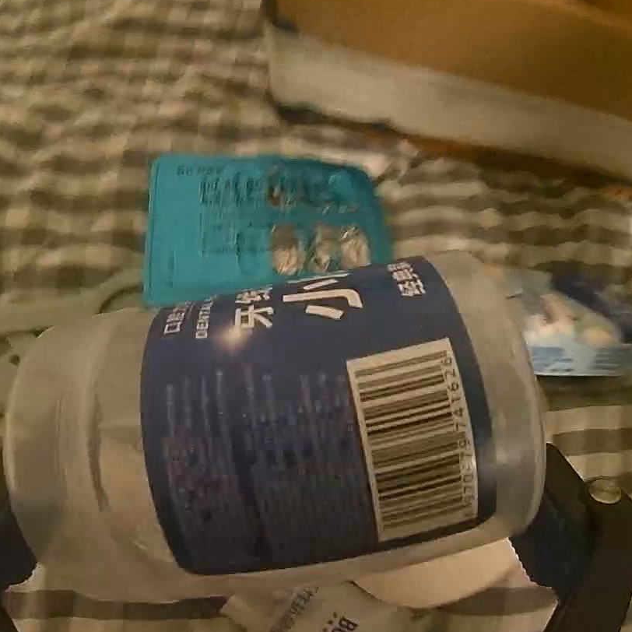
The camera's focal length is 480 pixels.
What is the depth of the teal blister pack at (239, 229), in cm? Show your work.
Physical size ≈ 9.6 cm
Endpoints: (146, 230), (389, 228)
Size in the image = √((389 − 146)² + (230 − 228)²) = 243 px
Distance from the camera = focal length × physical size ÷ size in the image = 480 × 9.6 ÷ 243 = 19.0 cm
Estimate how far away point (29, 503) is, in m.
0.066
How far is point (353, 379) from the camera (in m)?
0.069
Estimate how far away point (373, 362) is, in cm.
7.0
